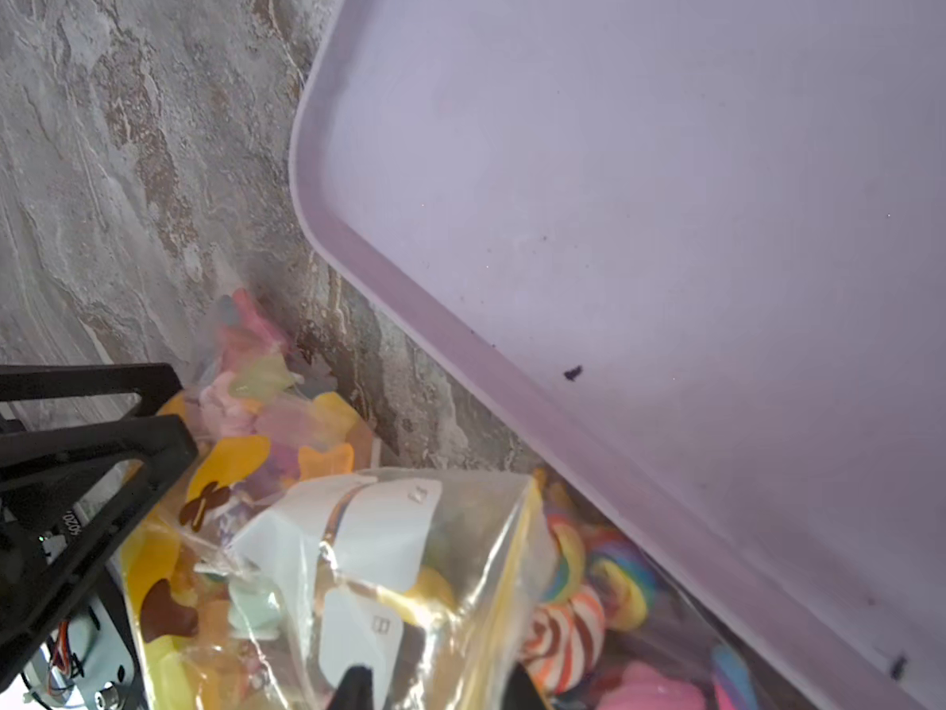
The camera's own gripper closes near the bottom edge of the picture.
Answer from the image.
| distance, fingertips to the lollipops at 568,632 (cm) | 4.8 |
